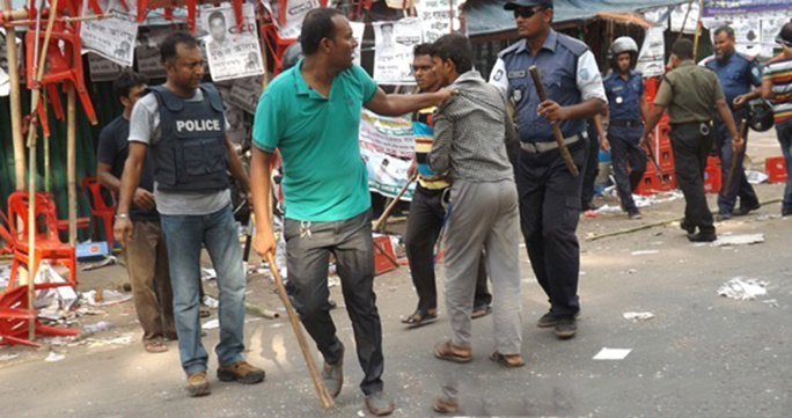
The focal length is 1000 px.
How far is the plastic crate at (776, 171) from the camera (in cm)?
1312.1
